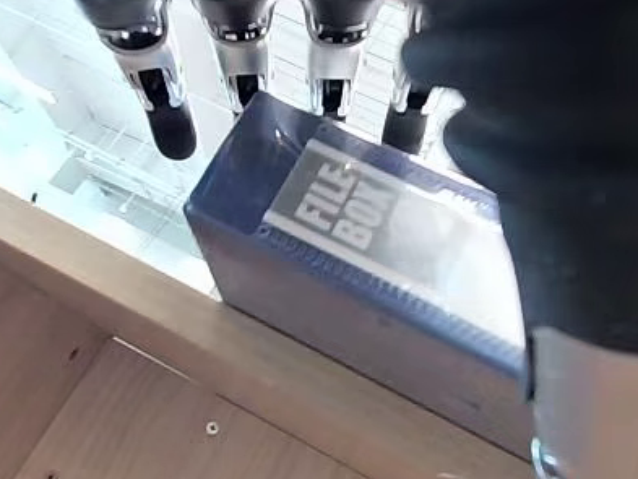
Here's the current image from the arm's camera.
Which of the surface at (143, 265) and the surface at (479, 244) is at the front, depth-wise? -> The surface at (479, 244).
Could you estimate how far the surface at (112, 354) is from the camera? -> About 45.5 cm.
Which of the surface at (319, 371) and the surface at (262, 198) is at the front, depth-wise? -> The surface at (262, 198).
depth of the surface at (232, 250) -> About 13.3 cm.
How far back from the lens is the surface at (247, 120)? -> About 13.9 cm.
